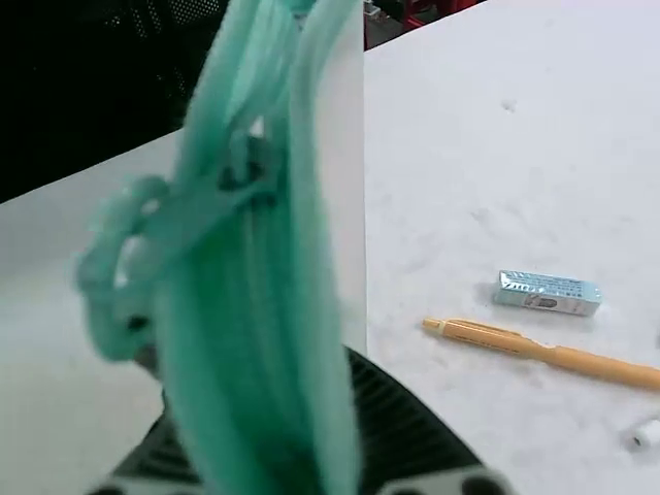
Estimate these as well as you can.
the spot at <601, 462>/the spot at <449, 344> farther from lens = the spot at <449, 344>
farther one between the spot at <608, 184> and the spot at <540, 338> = the spot at <608, 184>
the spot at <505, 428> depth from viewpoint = 26.4 cm
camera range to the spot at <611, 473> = 24.1 cm
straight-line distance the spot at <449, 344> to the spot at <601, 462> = 10.0 cm
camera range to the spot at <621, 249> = 32.1 cm
